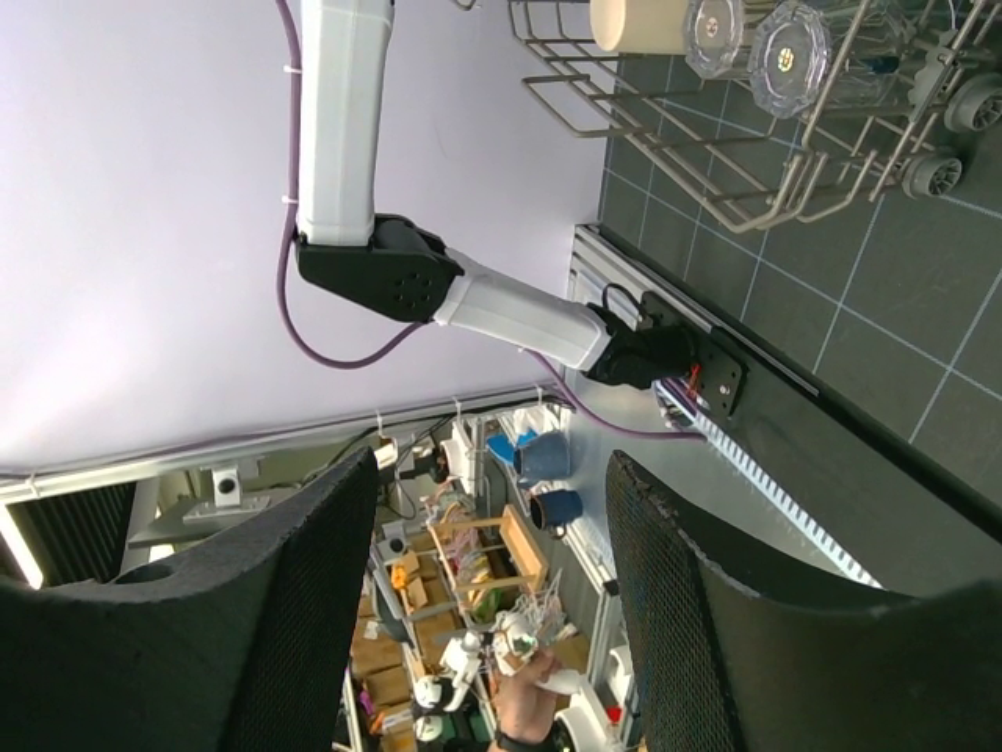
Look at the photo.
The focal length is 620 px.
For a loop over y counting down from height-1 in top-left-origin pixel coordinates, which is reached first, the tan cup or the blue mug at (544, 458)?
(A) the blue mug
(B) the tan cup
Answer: A
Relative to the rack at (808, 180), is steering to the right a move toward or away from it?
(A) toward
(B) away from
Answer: A
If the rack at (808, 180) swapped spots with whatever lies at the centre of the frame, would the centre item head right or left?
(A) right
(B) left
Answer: A
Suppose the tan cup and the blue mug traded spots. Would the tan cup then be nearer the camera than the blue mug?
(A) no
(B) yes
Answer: A
